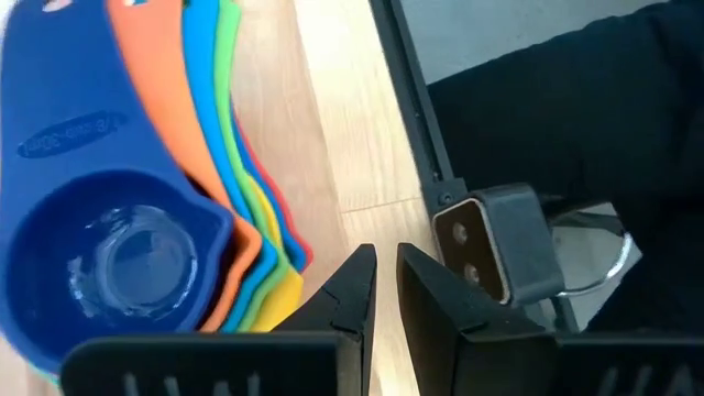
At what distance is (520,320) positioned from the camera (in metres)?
0.06

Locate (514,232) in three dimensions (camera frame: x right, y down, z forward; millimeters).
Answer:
(53, 10, 118)

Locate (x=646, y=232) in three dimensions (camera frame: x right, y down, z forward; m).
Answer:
(0.285, 0.030, 0.345)

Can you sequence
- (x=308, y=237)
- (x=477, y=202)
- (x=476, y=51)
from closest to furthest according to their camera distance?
1. (x=477, y=202)
2. (x=308, y=237)
3. (x=476, y=51)

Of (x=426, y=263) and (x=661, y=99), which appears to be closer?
(x=426, y=263)

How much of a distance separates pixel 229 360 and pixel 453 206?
0.12 metres

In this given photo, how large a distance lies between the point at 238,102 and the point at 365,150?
67 millimetres

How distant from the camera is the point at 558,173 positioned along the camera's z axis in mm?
344

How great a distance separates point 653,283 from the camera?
314 mm

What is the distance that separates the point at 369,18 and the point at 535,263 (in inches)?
6.14

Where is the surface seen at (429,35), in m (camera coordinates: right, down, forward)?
(0.218, -0.485, 1.033)

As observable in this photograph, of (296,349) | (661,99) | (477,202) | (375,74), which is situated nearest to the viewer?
(296,349)

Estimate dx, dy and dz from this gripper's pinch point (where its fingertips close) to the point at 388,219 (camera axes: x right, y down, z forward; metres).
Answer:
(0.006, -0.011, 0.062)

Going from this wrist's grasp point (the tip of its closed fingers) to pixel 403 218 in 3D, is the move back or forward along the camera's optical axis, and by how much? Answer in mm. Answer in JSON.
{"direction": "forward", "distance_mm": 63}

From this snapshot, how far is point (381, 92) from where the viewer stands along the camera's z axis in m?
0.19

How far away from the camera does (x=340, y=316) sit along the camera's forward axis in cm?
6.3

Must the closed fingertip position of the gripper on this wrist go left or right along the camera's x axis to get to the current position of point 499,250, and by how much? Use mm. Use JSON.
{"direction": "right", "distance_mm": 38}

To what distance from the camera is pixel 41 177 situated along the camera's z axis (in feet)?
0.32

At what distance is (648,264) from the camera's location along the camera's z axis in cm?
32.7

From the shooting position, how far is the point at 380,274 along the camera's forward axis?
0.538ft

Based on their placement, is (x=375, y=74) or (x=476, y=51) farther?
(x=476, y=51)

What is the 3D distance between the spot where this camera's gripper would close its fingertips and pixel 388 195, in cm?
6.9

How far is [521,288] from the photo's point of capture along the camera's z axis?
11.3cm

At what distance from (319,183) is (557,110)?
272 mm

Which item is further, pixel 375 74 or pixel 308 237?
pixel 375 74

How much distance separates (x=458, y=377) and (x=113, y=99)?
0.11m
